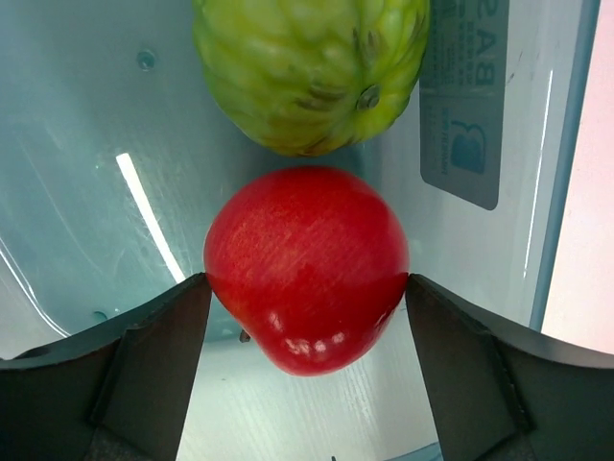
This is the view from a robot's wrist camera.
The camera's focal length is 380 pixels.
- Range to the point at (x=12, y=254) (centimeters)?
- 18.2 cm
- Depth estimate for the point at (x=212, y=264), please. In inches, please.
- 5.2 in
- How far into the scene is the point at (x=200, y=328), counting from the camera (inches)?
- 5.4 in
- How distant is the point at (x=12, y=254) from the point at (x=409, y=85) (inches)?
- 7.7 in
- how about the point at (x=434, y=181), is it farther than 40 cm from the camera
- No
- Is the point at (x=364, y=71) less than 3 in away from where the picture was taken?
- No
